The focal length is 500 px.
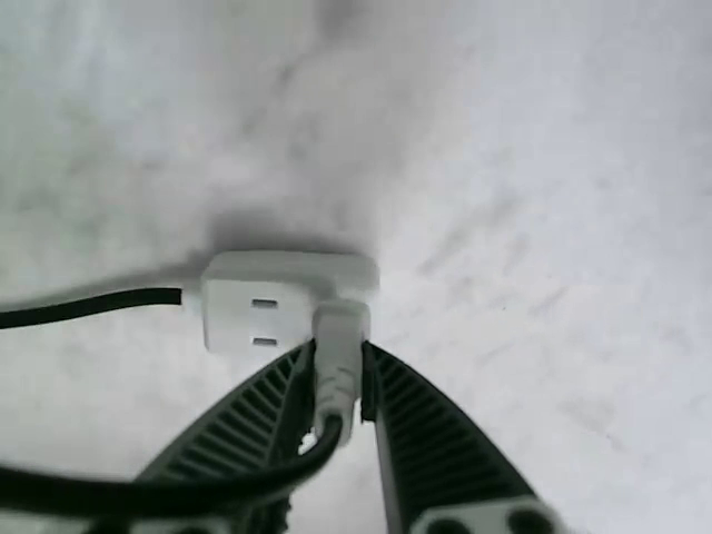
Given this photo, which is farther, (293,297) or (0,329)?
(0,329)

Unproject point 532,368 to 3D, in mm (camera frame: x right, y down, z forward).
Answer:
(62, 36, 178)

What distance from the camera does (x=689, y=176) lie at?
15.4cm

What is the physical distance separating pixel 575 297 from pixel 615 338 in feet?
0.075

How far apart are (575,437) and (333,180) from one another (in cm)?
13.2

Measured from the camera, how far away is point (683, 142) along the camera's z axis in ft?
0.494

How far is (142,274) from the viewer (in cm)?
16.0

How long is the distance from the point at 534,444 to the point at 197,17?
0.181 metres

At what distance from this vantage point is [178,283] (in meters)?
0.161

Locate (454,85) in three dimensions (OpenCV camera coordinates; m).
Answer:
(0.028, -0.052, 0.142)

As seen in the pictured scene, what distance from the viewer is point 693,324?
0.173m

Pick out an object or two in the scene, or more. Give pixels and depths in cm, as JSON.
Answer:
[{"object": "table", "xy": [535, 168], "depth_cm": 15.2}, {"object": "outlet socket", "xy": [266, 290], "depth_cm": 14.0}]

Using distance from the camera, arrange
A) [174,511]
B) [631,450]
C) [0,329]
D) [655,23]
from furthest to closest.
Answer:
[631,450]
[0,329]
[655,23]
[174,511]

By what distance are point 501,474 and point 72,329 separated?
14.3cm

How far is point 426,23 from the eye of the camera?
0.136 m

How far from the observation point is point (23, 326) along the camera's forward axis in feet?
0.533

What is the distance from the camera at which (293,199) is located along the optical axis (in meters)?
0.153

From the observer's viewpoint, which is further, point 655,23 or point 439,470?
point 655,23
